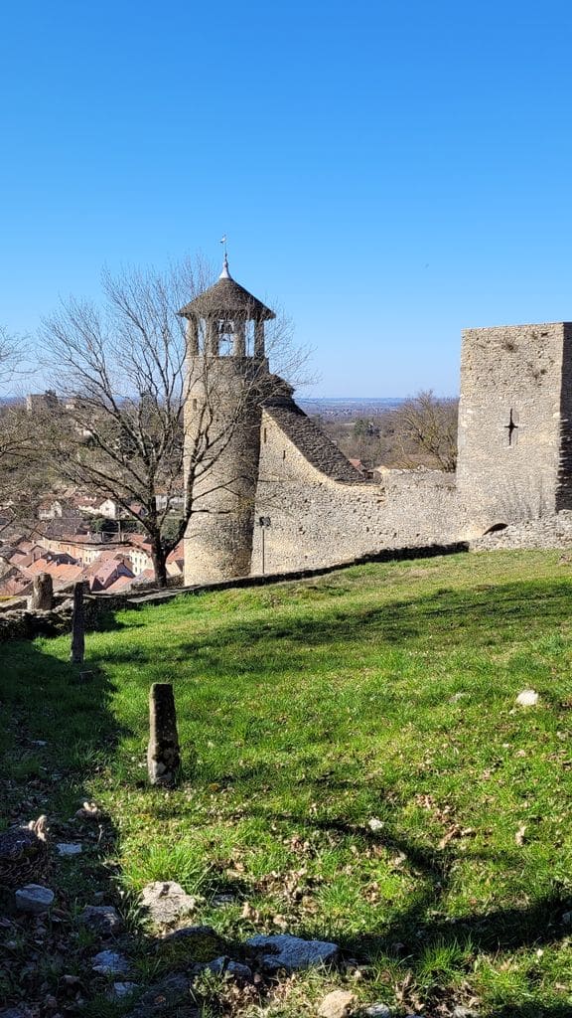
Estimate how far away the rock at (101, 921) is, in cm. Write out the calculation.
Edges: (81, 920), (121, 920)
Physical span ≈ 20.6 cm
Apparent span = 121 - 81 = 40 px
Focal length ≈ 740 px
Distance = focal length · physical span / apparent span = 740 · 20.6 / 40 = 381.1 cm
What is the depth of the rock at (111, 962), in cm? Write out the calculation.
Edges: (92, 963), (127, 963)
Physical span ≈ 16.5 cm
Apparent span = 127 - 92 = 35 px
Distance = focal length · physical span / apparent span = 740 · 16.5 / 35 = 348.9 cm
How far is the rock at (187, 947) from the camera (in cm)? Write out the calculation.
Edges: (156, 952), (225, 942)
Physical span ≈ 33.4 cm
Apparent span = √((225 - 156)² + (952 - 942)²) = 70 px
Distance = focal length · physical span / apparent span = 740 · 33.4 / 70 = 353.1 cm
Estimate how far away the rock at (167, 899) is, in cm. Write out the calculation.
Edges: (139, 902), (195, 902)
Physical span ≈ 30.2 cm
Apparent span = 195 - 139 = 56 px
Distance = focal length · physical span / apparent span = 740 · 30.2 / 56 = 399.1 cm
